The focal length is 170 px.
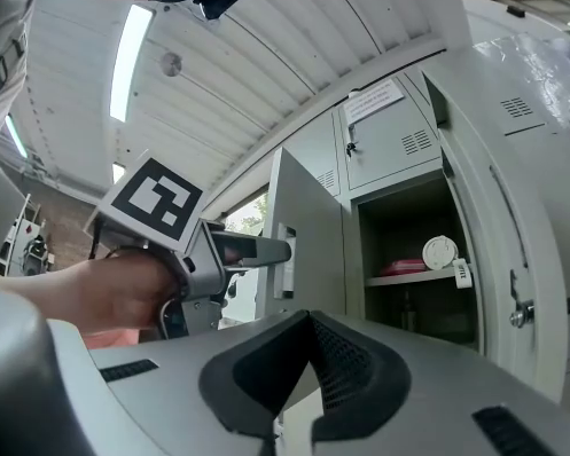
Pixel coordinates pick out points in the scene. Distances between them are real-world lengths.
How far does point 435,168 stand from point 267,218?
36.9 cm

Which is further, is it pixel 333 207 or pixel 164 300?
pixel 333 207

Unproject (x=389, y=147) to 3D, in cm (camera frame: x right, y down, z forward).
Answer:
(27.5, -22.1, 38.6)

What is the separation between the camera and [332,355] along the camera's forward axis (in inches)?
3.06

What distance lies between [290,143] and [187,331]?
832 millimetres

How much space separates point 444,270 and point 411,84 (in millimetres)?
573

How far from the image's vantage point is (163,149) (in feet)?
6.981

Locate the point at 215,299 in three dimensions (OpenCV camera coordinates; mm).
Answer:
(-65, 65, 151)

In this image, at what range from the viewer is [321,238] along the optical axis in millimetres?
336

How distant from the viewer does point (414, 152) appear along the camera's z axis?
32.8 cm

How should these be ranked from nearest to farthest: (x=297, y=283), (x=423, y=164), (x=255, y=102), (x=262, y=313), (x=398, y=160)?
(x=262, y=313)
(x=297, y=283)
(x=423, y=164)
(x=398, y=160)
(x=255, y=102)

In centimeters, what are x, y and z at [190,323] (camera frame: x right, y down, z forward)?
(-7.5, 7.4, 12.0)

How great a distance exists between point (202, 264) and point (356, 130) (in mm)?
588

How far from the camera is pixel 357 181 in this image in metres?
0.440

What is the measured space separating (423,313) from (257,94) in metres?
2.103

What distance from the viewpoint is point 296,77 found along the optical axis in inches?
51.32

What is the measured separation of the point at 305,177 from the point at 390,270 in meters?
0.330

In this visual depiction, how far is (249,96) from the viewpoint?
4.991 ft

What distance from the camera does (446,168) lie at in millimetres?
254

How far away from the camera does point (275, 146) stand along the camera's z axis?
1874 mm

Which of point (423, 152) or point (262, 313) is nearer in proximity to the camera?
point (262, 313)

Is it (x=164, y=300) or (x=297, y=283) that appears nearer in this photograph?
(x=164, y=300)

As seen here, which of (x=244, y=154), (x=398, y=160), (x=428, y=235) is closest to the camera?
(x=398, y=160)
